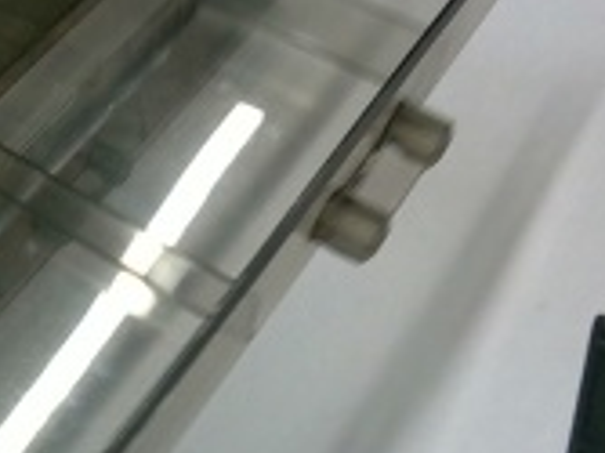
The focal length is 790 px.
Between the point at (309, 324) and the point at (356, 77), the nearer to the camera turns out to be the point at (309, 324).
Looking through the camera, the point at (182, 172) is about 26 cm away.
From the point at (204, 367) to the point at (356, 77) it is 19 cm.
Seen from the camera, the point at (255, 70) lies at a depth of 29 cm.
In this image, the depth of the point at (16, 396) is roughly 20 cm.
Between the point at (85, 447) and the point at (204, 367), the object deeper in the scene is the point at (85, 447).
